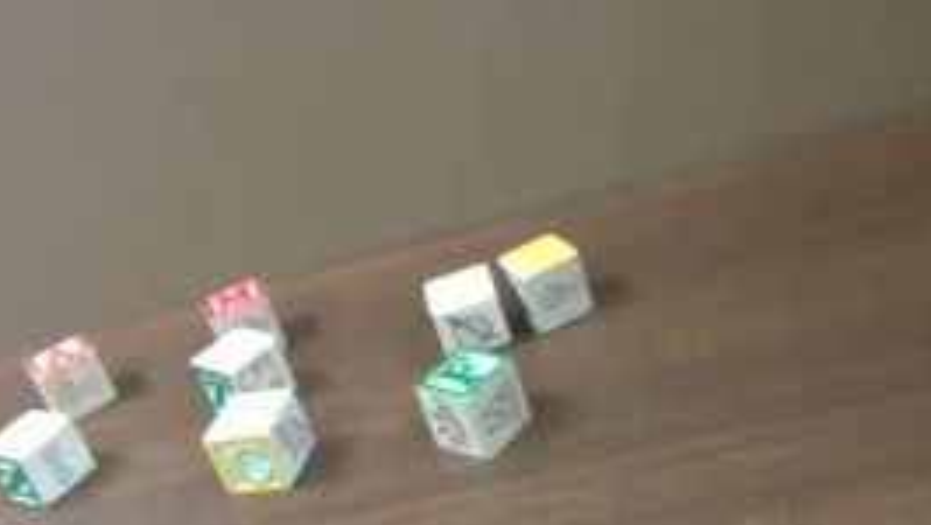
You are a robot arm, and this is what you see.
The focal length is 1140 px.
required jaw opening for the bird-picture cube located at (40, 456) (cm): 3.8
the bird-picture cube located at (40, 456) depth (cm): 49.3
